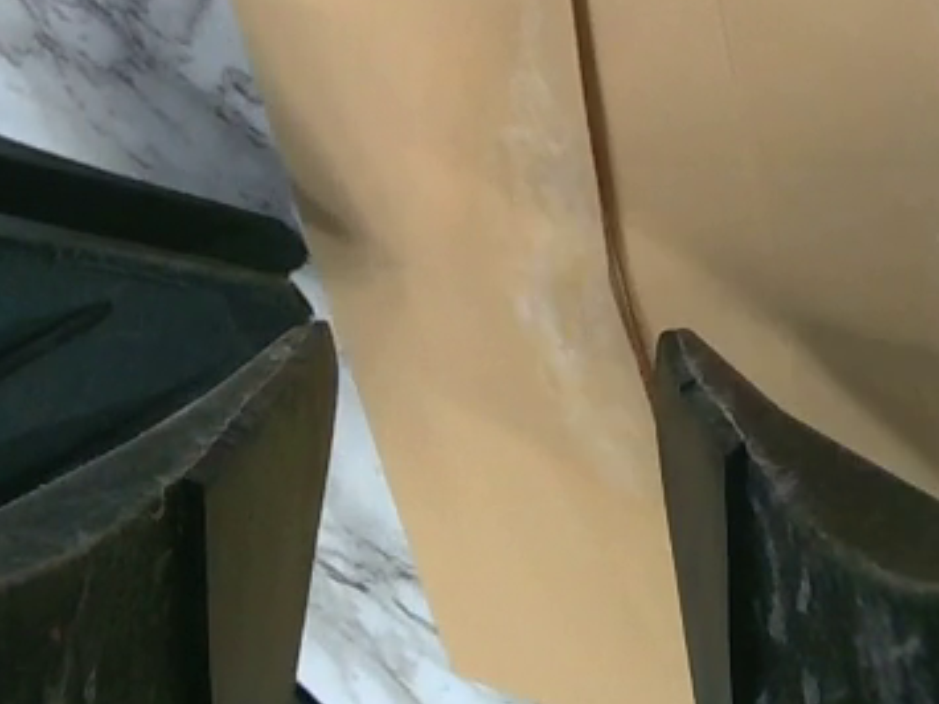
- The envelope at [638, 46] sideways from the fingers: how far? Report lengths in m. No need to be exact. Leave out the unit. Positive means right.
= 0.02
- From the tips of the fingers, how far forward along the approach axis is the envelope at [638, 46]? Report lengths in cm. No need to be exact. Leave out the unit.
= 4
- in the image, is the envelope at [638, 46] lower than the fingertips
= no
